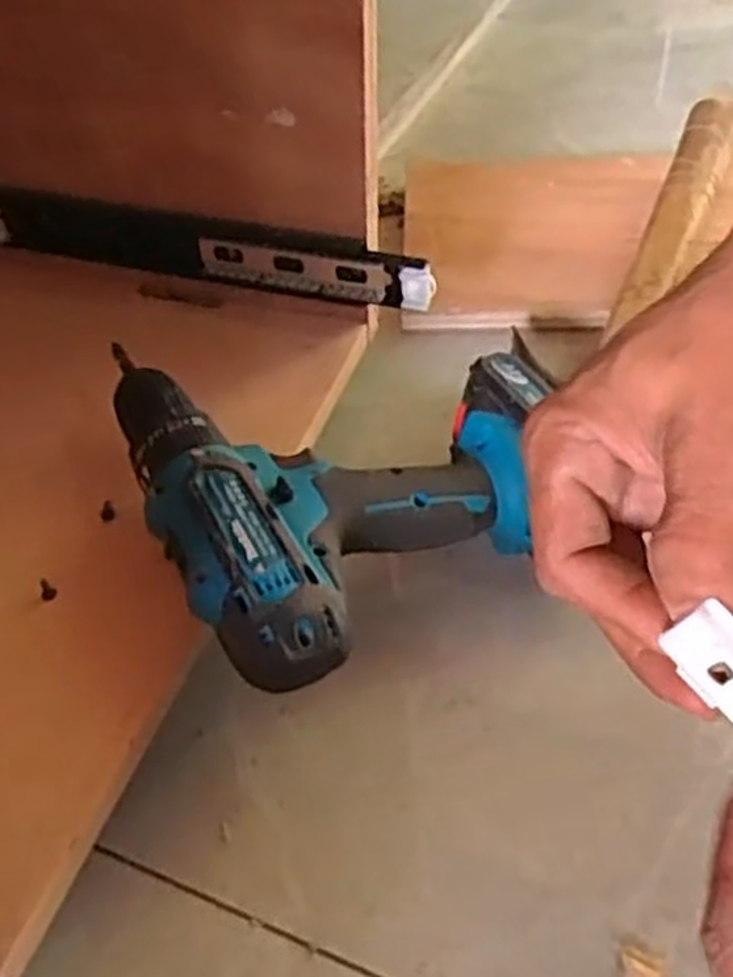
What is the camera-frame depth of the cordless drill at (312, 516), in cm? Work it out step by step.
Edges: (114, 391), (552, 391)
True size across the line of sight ≈ 22.4 cm
Size in the image = 552 - 114 = 438 px
Focal length ≈ 970 px
Depth = focal length × true size / size in the image = 970 × 22.4 / 438 = 49.6 cm
